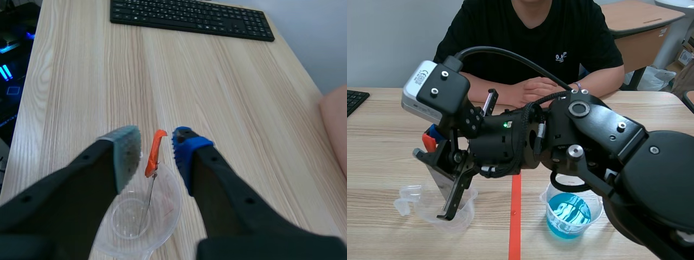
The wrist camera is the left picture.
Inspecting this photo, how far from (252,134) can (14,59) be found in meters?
0.797

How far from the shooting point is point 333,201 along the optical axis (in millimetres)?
337

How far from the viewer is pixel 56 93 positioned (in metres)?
0.334

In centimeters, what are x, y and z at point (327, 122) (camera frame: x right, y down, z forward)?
(29.6, -1.3, 41.1)

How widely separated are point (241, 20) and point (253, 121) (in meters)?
0.320

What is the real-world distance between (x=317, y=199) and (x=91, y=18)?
549 millimetres

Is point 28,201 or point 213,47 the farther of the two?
point 213,47

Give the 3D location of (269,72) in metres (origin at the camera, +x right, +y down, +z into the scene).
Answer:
(0.212, -0.128, 0.482)

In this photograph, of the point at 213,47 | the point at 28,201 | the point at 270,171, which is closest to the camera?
the point at 28,201

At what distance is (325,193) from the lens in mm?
342

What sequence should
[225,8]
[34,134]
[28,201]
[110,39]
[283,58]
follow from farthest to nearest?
[225,8]
[283,58]
[110,39]
[34,134]
[28,201]

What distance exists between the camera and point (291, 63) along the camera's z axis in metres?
0.523

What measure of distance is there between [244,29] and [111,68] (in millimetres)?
363

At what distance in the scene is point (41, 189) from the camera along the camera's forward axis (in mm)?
65

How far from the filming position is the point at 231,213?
63 mm

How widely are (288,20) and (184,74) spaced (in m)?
0.422

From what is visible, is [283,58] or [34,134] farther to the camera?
[283,58]

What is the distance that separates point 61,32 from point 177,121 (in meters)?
0.291

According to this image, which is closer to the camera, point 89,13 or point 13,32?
point 89,13

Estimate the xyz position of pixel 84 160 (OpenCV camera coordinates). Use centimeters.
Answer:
(-3.7, 1.3, 8.4)

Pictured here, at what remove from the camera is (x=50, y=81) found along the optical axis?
1.129ft

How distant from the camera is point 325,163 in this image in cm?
37.6

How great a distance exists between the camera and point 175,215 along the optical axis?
19.3 cm
